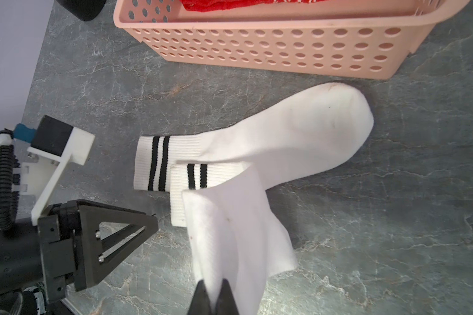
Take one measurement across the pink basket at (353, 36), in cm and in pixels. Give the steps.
True size ~ 26.7 cm
Edges: (128, 32), (429, 32)
Size in the image = 429 - 128 = 301 px
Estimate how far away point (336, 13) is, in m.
0.216
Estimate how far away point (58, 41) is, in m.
0.448
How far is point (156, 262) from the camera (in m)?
0.280
